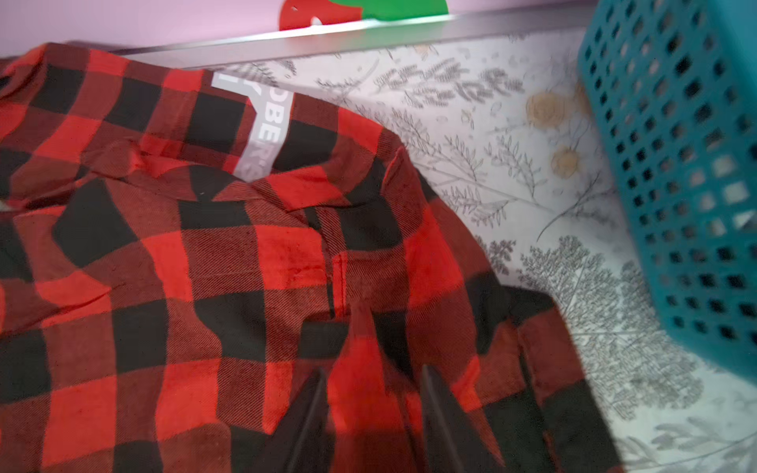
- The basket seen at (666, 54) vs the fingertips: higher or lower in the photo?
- higher
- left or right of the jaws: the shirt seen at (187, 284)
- left
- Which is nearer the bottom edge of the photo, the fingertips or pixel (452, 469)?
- pixel (452, 469)
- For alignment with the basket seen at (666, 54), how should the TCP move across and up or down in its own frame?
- right 13.4 cm and up 10.0 cm
